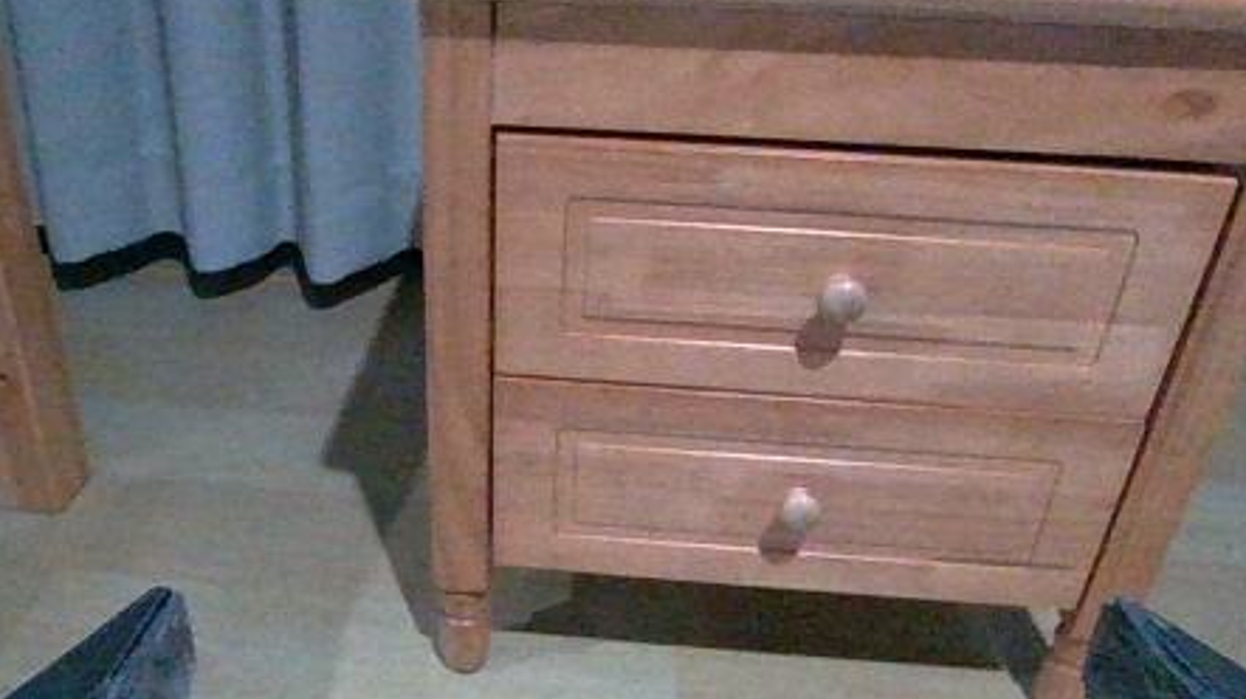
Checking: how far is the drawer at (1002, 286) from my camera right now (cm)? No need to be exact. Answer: 56 cm.
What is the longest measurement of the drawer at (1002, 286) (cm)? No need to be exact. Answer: 35 cm.
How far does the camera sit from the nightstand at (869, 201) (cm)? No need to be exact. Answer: 55 cm.
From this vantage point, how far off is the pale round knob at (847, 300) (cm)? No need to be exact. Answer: 57 cm.
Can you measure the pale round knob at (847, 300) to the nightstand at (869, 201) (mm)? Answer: 52 mm.
